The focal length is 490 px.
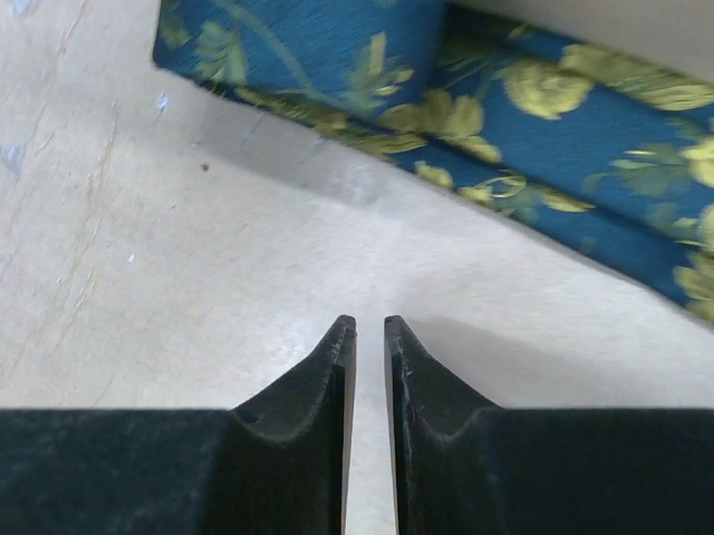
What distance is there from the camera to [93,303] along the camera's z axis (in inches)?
8.49

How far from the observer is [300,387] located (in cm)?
8.9

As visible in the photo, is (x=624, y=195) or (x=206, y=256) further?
(x=206, y=256)

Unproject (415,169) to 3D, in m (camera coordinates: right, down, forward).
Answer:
(0.020, -0.033, 0.163)

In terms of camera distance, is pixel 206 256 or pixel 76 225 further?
pixel 76 225

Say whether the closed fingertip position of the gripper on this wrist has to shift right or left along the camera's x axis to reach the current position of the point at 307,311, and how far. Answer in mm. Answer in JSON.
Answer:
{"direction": "left", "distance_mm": 22}

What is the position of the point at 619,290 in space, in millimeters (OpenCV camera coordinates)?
(82, 7, 148)

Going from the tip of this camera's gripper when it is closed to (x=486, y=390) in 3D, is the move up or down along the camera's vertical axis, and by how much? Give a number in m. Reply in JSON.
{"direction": "down", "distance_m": 0.024}

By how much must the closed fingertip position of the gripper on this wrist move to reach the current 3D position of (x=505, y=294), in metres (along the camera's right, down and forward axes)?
(0.046, -0.009, 0.010)

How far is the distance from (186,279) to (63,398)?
9.0 centimetres

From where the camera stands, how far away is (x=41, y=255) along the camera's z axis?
0.734 feet

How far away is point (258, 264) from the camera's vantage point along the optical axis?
0.188m

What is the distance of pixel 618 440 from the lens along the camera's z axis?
0.105 feet

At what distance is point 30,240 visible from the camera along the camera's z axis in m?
0.225

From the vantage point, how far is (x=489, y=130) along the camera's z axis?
149mm

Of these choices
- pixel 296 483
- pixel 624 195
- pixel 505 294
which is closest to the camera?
pixel 296 483

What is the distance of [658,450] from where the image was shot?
3.1 cm

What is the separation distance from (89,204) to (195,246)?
57 mm

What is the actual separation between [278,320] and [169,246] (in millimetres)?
57

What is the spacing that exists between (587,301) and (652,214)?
0.110 ft

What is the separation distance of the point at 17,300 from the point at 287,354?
0.141 meters

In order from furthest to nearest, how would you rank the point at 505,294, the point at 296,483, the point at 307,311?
1. the point at 307,311
2. the point at 505,294
3. the point at 296,483

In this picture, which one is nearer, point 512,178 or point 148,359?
point 512,178

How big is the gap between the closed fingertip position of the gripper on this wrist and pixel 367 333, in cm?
2.7

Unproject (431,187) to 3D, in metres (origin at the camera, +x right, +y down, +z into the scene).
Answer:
(0.025, -0.027, 0.166)

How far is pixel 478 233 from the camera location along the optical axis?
16.1 cm

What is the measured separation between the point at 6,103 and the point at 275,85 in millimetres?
176
